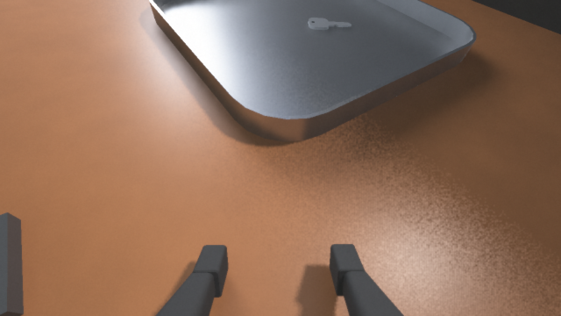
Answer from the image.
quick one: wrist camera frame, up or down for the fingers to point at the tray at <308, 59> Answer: up
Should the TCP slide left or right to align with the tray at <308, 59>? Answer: right
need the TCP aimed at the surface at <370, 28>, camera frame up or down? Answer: up
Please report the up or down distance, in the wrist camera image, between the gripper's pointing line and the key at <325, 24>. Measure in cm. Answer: 12.5 up
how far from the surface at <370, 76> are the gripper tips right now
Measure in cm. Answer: 17.2
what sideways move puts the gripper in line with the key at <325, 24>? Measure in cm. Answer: 5.0 right
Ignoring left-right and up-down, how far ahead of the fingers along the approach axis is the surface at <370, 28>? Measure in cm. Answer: 20.9
